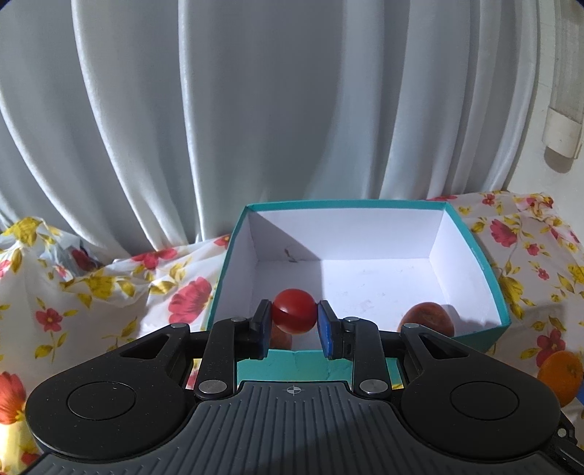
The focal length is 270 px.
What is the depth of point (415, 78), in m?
0.354
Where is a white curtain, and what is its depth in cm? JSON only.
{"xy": [255, 109], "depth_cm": 34.8}
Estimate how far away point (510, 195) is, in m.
0.503
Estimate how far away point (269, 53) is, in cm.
30.0
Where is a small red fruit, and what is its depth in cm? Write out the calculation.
Pixel: (294, 311)
Edge pixels: (294, 288), (294, 334)
Apparent size = 334 - 288 = 46 px
Physical size ≈ 2.5 cm
Depth = focal length × physical size / apparent size = 270 × 2.5 / 46 = 14.7 cm
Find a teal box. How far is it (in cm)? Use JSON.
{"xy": [471, 238], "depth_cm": 28.0}
